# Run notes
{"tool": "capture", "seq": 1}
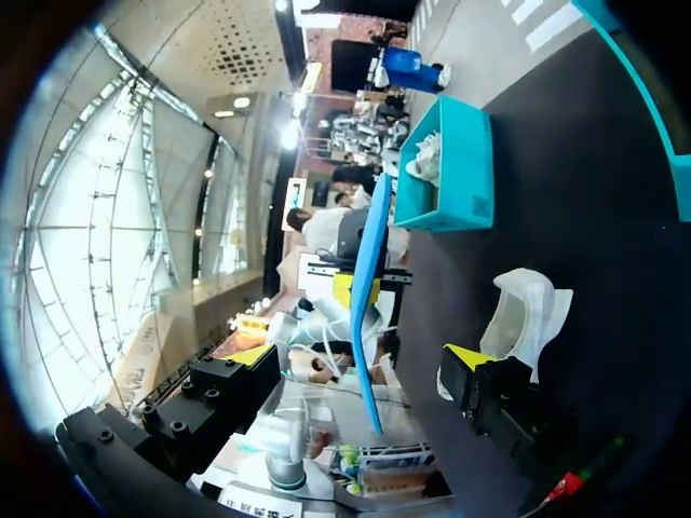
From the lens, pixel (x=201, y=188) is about 4.72 m away.
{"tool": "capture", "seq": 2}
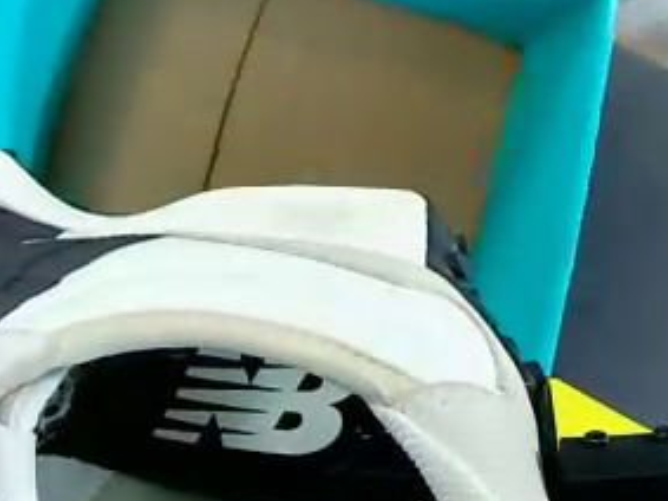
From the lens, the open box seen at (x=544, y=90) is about 0.30 m away.
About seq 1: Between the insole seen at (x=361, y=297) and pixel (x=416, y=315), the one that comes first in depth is the insole seen at (x=361, y=297).
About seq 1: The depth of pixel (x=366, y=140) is 4.35 m.
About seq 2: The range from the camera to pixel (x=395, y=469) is 0.08 m.
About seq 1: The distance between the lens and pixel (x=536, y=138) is 0.28 m.
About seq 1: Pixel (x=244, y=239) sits 6.64 m from the camera.
